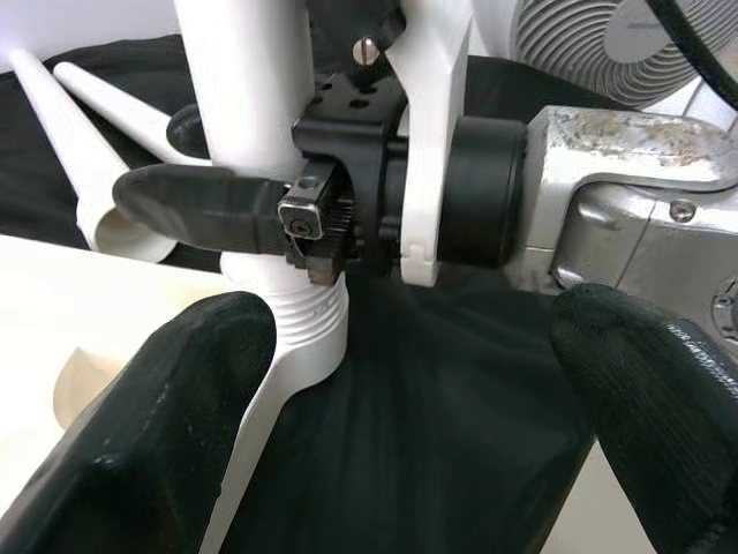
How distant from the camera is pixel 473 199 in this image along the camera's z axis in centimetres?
13.0

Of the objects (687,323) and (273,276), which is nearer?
(687,323)

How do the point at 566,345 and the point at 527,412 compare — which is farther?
the point at 527,412

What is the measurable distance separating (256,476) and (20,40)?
524 millimetres

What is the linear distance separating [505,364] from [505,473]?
6.1cm

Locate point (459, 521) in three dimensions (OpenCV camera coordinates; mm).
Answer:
(37, 103, 198)

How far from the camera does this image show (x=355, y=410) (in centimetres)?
23.6

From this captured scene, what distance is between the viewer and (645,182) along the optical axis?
4.54 inches

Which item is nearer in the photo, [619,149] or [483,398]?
[619,149]

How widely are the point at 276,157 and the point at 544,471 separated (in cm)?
17.9

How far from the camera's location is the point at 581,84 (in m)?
0.447

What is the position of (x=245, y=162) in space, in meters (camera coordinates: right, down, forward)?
(-0.044, -0.040, 0.161)

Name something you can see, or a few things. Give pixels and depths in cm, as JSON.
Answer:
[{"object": "corner socket", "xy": [302, 335], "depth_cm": 21.6}]

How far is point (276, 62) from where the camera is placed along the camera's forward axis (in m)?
0.146

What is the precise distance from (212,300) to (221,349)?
0.054ft

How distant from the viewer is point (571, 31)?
0.401 m

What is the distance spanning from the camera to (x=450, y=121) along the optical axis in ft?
0.409

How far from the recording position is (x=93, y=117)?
0.446 m
